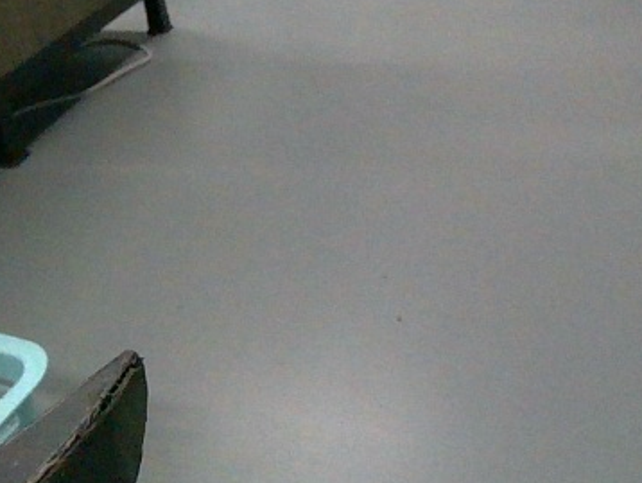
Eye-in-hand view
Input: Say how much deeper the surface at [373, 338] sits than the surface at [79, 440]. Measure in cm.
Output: around 78.7 centimetres
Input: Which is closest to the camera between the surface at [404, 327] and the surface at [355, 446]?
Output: the surface at [355, 446]
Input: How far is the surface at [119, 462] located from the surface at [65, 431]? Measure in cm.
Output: around 1.2 centimetres
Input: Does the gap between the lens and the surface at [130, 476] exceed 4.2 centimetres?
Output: yep
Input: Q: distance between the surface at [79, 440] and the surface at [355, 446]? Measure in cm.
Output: around 69.5 centimetres
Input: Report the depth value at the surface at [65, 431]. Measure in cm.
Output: around 8.3 centimetres
